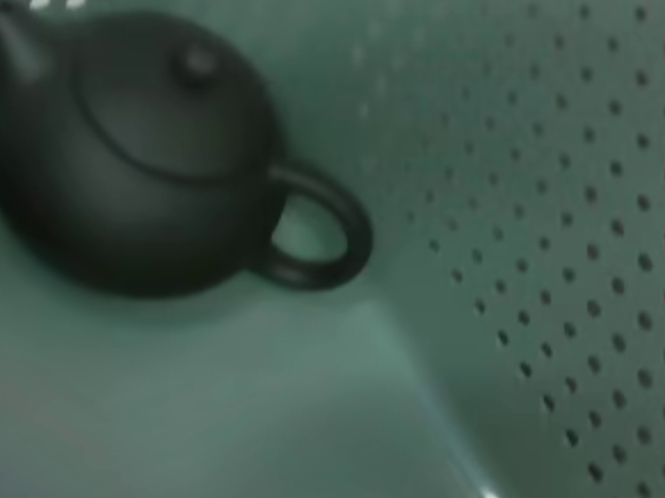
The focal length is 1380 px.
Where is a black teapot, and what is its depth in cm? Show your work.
Pixel: (138, 170)
Edges: (172, 295), (184, 21)
Size in the image = √((184 − 172)² + (295 − 21)²) = 274 px
Physical size ≈ 6.9 cm
Distance from the camera = focal length × physical size ÷ size in the image = 1380 × 6.9 ÷ 274 = 34.8 cm
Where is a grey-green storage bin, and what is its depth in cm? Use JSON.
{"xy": [647, 378], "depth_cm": 32.1}
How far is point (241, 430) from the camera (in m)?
0.345
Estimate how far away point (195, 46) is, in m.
0.335
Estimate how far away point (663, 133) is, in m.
0.302
